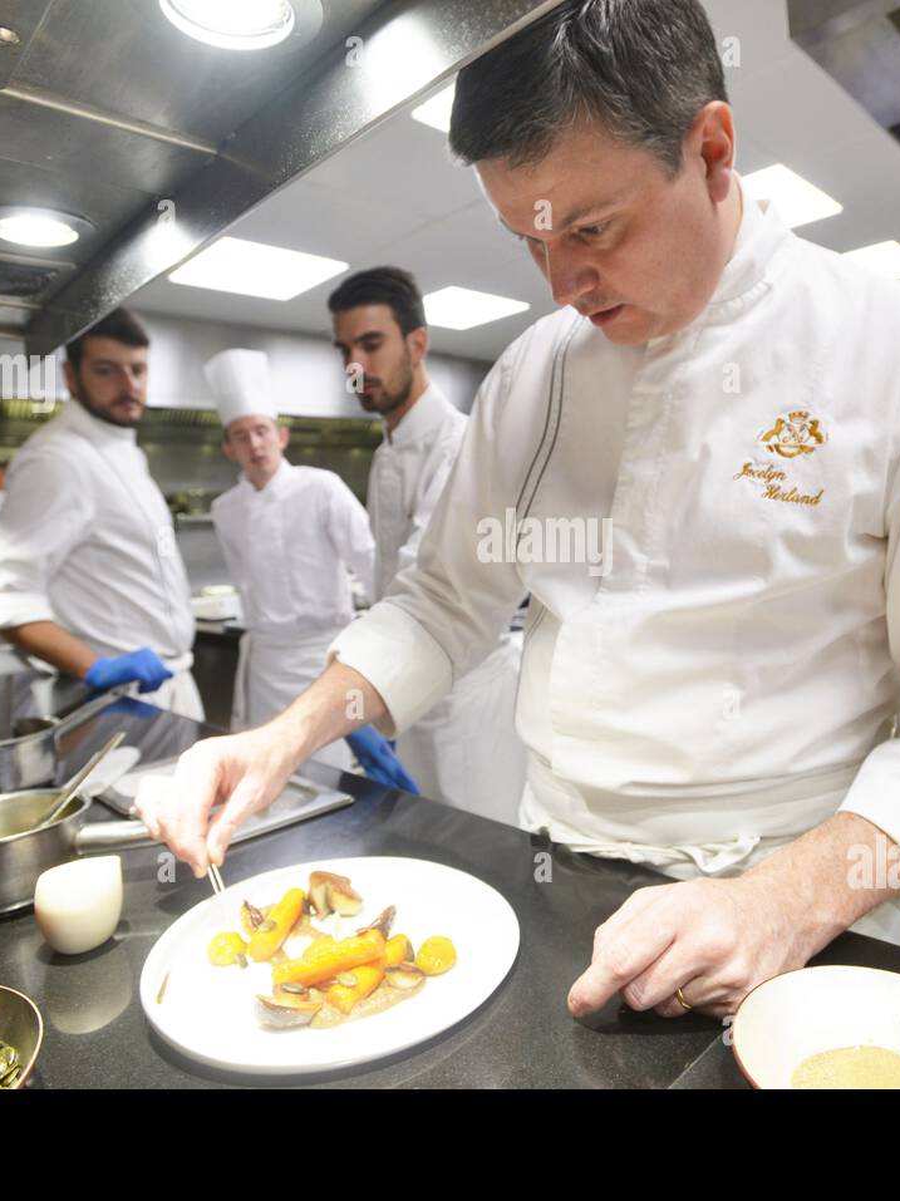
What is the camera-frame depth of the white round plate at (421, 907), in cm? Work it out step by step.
Opposite edges: (137, 995), (520, 936)
Actual size across the line of sight ≈ 36.1 cm
Size in pixels = √((520 − 137)² + (995 − 936)²) = 388 px
Focal length ≈ 730 px
Distance = focal length × actual size ÷ size in pixels = 730 × 36.1 ÷ 388 = 67.9 cm
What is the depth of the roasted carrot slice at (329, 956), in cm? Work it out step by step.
Opposite edges: (273, 983), (384, 937)
Actual size across the line of sight ≈ 11.0 cm
Size in pixels = √((384 − 273)² + (983 − 937)²) = 120 px
Distance = focal length × actual size ÷ size in pixels = 730 × 11.0 ÷ 120 = 66.9 cm
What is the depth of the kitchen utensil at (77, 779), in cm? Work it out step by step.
Opposite edges: (120, 732), (43, 826)
Actual size across the line of sight ≈ 16.3 cm
Size in pixels = √((120 − 43)² + (826 − 732)²) = 122 px
Distance = focal length × actual size ÷ size in pixels = 730 × 16.3 ÷ 122 = 97.5 cm
